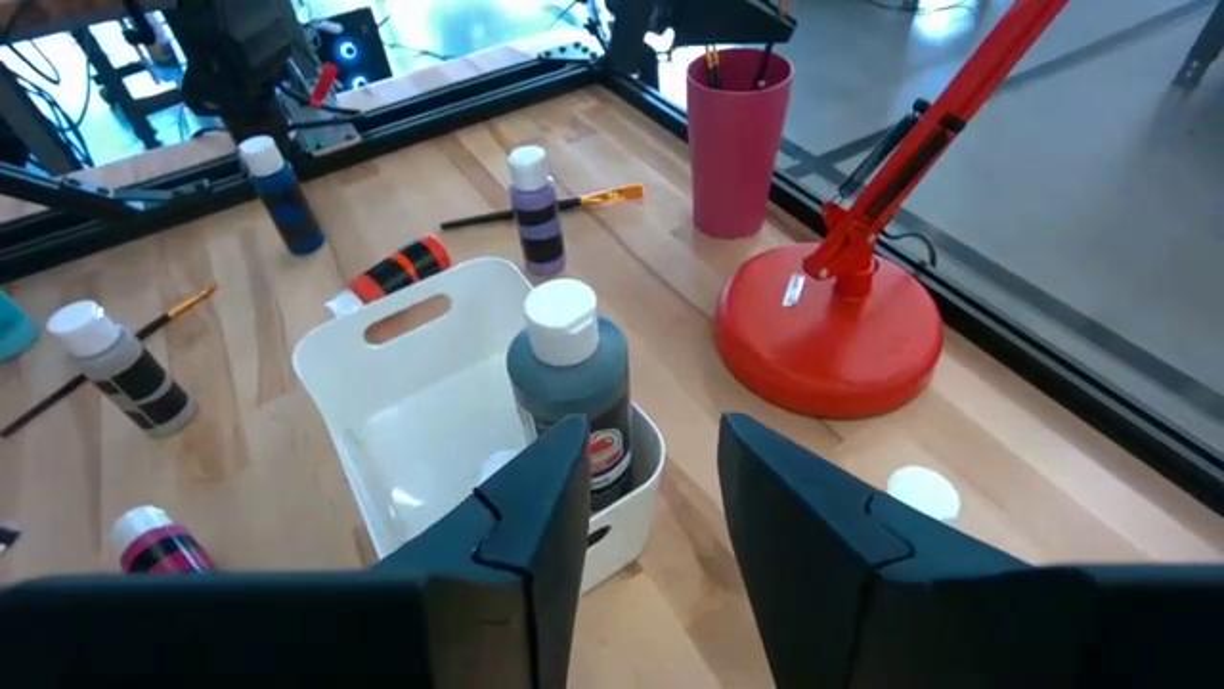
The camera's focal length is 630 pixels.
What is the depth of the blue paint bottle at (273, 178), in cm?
50.1
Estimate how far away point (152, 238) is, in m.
0.585
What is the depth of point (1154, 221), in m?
1.754
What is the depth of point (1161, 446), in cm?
33.9
